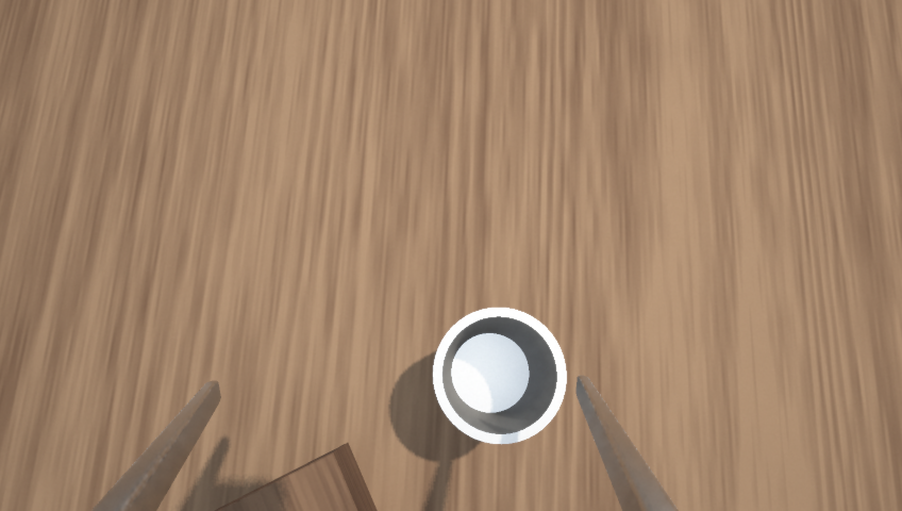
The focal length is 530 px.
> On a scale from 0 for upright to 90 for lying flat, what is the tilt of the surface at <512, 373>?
Approx. 90 degrees
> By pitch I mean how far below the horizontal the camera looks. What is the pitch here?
Approx. 78 degrees
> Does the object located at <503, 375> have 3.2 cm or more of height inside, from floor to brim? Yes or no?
Yes
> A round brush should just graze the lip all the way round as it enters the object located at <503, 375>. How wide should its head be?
Approx. 4.2 cm
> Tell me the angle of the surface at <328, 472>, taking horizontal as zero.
Approx. 0 degrees
